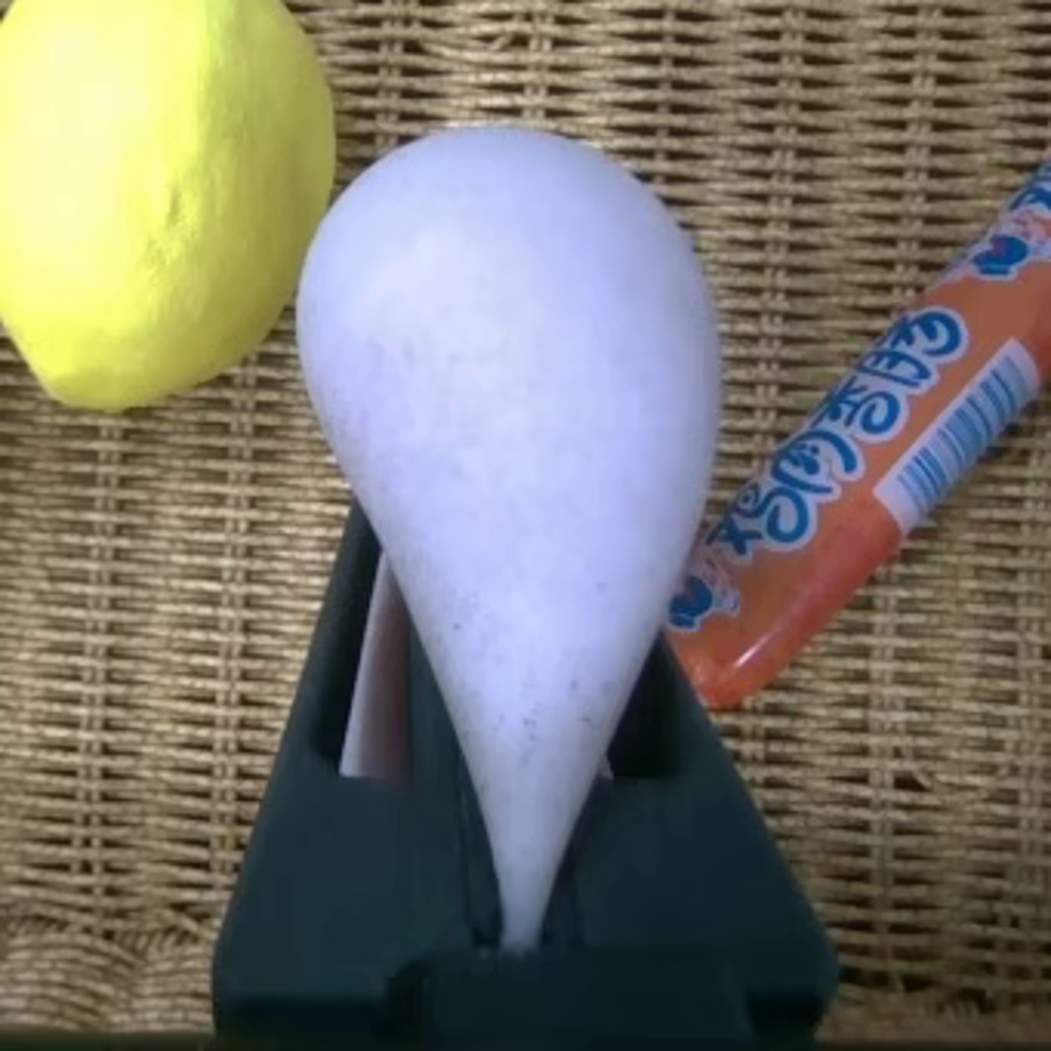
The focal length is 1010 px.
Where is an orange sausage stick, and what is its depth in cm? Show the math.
Position in the image: (984, 374)
Opposite edges: (907, 308), (1023, 414)
Apparent size = sqrt((1023 - 907)^2 + (414 - 308)^2) = 157 px
Actual size: about 2.9 cm
Depth = focal length * actual size / apparent size = 1010 * 2.9 / 157 = 18.7 cm
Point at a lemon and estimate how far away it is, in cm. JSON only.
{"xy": [149, 174], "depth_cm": 16.3}
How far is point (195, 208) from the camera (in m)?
0.167
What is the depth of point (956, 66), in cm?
22.1
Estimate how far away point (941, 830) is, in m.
0.213
